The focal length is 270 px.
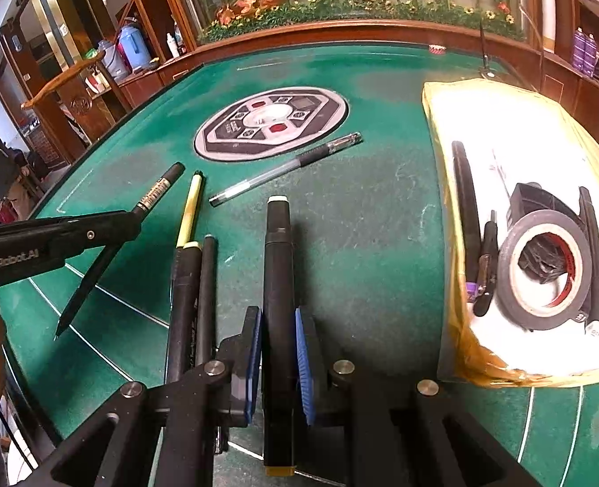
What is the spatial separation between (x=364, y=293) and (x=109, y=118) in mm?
1346

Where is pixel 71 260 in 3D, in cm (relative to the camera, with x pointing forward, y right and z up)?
(21.7, -24.2, -1.9)

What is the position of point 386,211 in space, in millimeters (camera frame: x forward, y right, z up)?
(185, 61, 23)

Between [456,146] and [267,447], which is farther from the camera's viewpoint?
[456,146]

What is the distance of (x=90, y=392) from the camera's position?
128 mm

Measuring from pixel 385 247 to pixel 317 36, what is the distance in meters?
1.271

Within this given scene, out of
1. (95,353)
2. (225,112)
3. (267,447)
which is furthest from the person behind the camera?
(225,112)

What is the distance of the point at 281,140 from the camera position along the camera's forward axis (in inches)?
10.45

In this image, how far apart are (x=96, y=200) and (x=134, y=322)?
0.727 feet

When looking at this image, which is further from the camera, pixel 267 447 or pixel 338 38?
pixel 338 38

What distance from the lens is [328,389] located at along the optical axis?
7.3cm

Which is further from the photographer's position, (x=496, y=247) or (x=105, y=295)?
(x=105, y=295)

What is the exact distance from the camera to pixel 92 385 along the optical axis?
0.432 ft

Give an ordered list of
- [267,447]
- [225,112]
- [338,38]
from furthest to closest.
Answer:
[338,38] > [225,112] > [267,447]

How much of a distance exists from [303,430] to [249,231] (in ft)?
0.448

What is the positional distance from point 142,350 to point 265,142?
0.734 ft

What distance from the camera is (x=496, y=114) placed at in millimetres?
209

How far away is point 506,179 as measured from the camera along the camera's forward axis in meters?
0.158

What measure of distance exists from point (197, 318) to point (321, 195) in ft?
0.410

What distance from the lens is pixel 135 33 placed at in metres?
1.112

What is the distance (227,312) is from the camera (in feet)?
0.515

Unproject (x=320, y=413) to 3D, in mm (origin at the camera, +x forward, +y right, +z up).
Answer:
(65, 7, -47)

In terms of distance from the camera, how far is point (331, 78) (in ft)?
1.209
